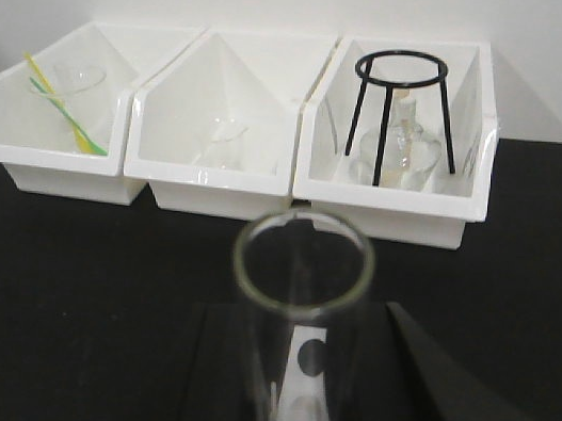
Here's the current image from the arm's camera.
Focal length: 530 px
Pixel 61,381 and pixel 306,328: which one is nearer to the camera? pixel 306,328
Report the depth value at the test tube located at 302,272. 9.3 cm
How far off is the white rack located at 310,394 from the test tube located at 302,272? 2.0 cm
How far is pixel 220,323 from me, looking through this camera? 10.1 cm
